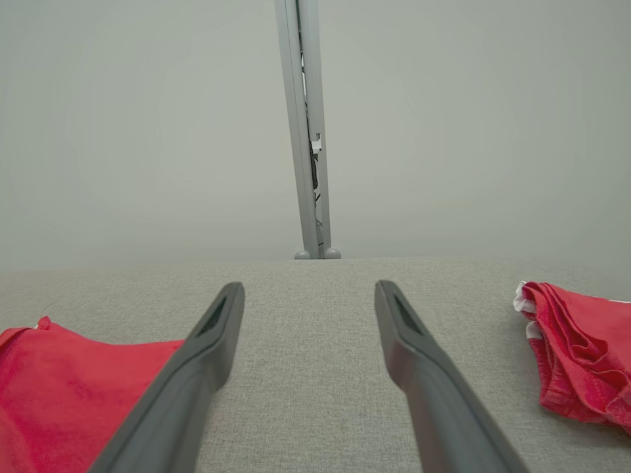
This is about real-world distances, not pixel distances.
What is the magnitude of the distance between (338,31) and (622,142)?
22.81 inches

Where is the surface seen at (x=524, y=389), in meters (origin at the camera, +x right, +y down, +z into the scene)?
(0.164, 0.120, 0.247)

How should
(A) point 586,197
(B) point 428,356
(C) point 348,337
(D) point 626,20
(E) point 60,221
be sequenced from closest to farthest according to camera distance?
(B) point 428,356 < (C) point 348,337 < (D) point 626,20 < (A) point 586,197 < (E) point 60,221

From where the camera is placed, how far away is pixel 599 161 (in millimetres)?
647

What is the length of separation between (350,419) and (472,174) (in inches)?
23.77

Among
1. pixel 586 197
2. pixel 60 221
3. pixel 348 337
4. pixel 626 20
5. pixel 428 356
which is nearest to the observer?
pixel 428 356

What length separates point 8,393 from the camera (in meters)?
0.227

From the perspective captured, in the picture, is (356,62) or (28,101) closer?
(356,62)

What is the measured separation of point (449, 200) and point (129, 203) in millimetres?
750

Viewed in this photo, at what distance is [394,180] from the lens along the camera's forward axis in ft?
2.323

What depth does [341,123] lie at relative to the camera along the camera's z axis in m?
0.677

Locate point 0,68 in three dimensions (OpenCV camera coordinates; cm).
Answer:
(-69.1, -37.0, 68.2)

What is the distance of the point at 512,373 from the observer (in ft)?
0.857

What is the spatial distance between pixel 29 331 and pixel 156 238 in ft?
1.866

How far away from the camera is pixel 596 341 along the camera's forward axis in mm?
212

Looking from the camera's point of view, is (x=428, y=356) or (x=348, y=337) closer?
(x=428, y=356)

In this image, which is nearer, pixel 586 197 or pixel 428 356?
pixel 428 356

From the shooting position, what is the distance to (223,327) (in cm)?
8.4

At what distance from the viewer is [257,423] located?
230 mm

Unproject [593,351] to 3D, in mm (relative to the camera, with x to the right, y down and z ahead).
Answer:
(185, 77, 211)

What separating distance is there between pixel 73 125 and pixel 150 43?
0.267 m

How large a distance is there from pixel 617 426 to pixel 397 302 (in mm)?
249

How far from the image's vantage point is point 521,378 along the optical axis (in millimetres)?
256
